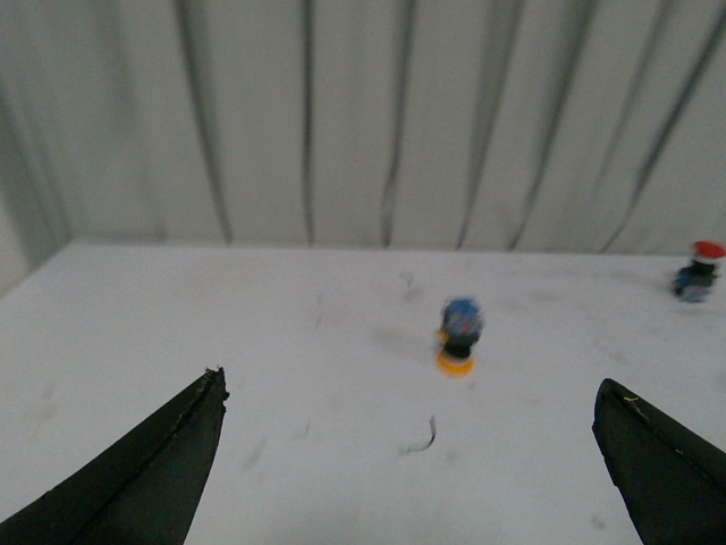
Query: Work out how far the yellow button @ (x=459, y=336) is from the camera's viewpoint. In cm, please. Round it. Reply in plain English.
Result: The camera sees the yellow button @ (x=459, y=336) at a depth of 44 centimeters.
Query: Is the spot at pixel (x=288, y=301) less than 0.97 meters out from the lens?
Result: yep
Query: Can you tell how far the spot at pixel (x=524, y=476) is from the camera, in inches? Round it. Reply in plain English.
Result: The depth of the spot at pixel (x=524, y=476) is 14 inches.
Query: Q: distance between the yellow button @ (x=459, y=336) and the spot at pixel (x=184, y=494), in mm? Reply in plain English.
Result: In the real scene, the yellow button @ (x=459, y=336) and the spot at pixel (x=184, y=494) are separated by 377 millimeters, point to point.
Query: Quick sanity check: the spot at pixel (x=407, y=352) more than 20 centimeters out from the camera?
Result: yep
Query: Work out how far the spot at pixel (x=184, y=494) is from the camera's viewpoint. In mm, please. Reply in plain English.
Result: The camera sees the spot at pixel (x=184, y=494) at a depth of 83 millimeters.
